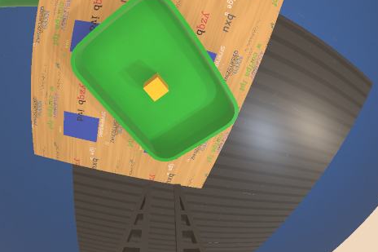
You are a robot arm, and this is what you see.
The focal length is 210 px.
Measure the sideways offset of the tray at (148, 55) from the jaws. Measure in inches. 1.1 in to the left
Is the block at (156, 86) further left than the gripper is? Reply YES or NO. YES
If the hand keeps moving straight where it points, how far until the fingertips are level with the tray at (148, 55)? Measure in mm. Approx. 249 mm
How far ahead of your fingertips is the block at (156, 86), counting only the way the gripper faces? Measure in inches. Approx. 8.7 in
